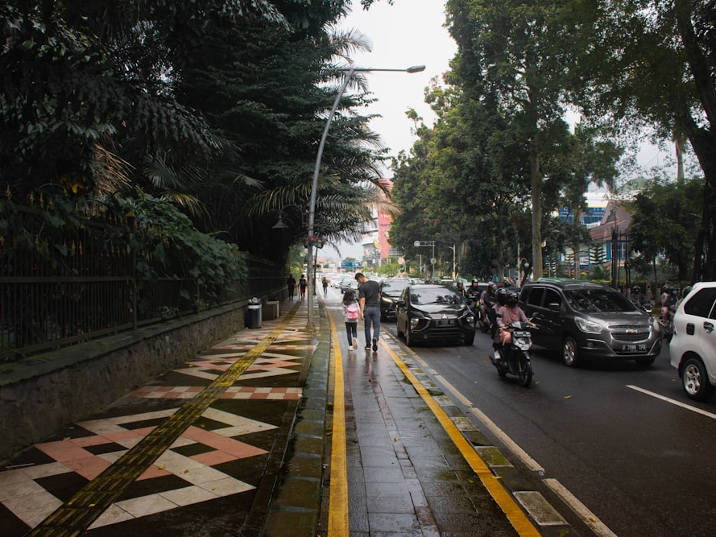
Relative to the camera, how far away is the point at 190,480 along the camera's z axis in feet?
13.7

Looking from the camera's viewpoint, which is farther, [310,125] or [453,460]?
[310,125]

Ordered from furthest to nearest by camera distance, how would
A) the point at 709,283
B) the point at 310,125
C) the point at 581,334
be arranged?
the point at 310,125, the point at 581,334, the point at 709,283

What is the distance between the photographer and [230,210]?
18.4 meters

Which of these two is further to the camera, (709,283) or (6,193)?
(709,283)

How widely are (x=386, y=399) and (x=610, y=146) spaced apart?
16760 mm

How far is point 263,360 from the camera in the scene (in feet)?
34.4

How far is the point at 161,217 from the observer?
9347 mm

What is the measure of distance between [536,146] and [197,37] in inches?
909

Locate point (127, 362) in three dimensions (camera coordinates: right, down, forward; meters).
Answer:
(-3.12, 1.28, 7.22)

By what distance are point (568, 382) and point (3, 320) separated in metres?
7.94

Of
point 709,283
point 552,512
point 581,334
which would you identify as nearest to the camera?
point 552,512

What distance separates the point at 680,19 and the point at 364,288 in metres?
11.3

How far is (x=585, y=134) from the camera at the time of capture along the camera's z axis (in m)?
21.3

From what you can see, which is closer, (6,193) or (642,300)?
(6,193)

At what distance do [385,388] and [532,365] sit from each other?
13.0 feet

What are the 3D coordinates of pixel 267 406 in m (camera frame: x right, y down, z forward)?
(-1.12, 1.71, 6.65)

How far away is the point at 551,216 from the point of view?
4108cm

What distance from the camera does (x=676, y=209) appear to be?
30732 millimetres

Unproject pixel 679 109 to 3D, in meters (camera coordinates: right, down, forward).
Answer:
(9.40, -4.64, 16.12)

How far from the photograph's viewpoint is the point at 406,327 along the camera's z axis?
45.9ft

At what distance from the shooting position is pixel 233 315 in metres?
15.6

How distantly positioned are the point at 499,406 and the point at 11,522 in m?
5.68
